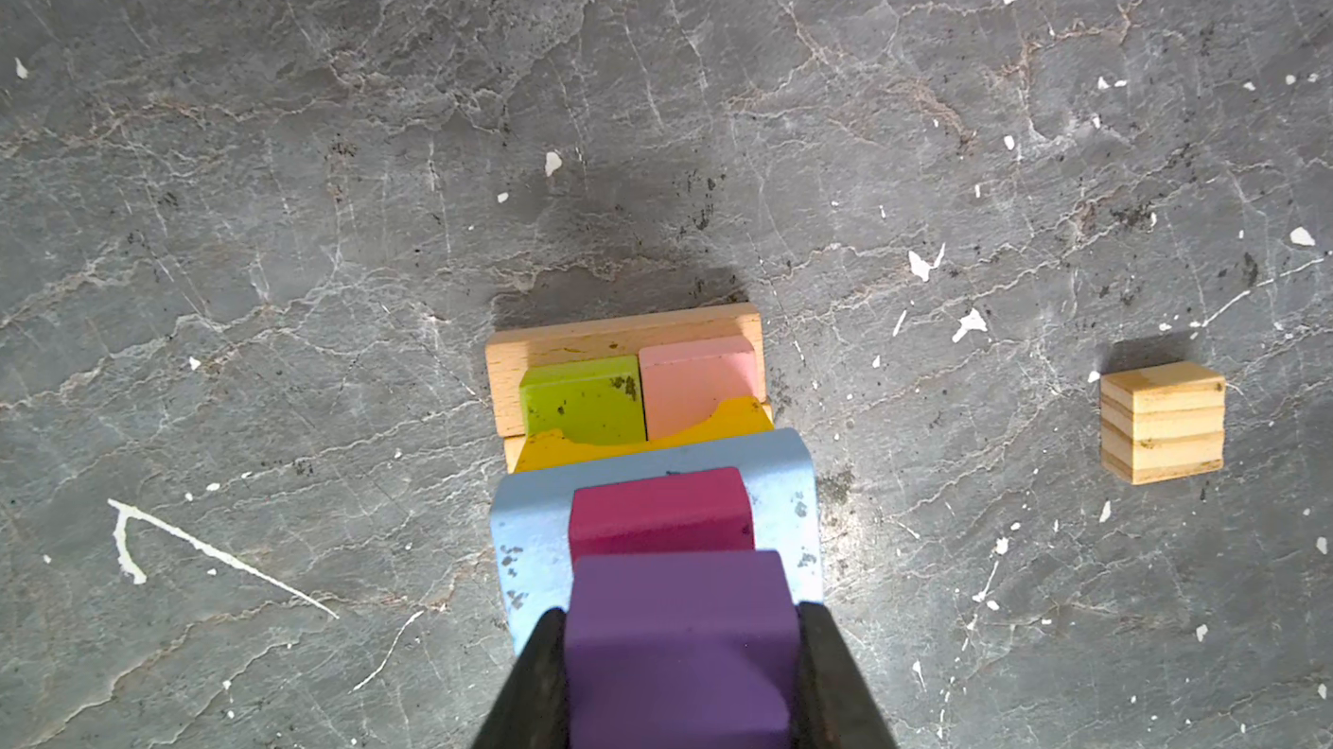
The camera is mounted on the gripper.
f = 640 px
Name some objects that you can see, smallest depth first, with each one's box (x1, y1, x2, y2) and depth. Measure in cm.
pink block: [569, 467, 755, 564]; 10.3 cm
light blue block: [490, 428, 823, 653]; 11.5 cm
yellow block: [514, 397, 774, 473]; 14.3 cm
green block: [519, 355, 646, 445]; 15.8 cm
pink block: [638, 336, 764, 441]; 15.9 cm
wooden plank: [485, 304, 763, 457]; 17.0 cm
small wooden block: [1100, 362, 1226, 484]; 19.2 cm
wooden plank: [1102, 403, 1225, 443]; 19.3 cm

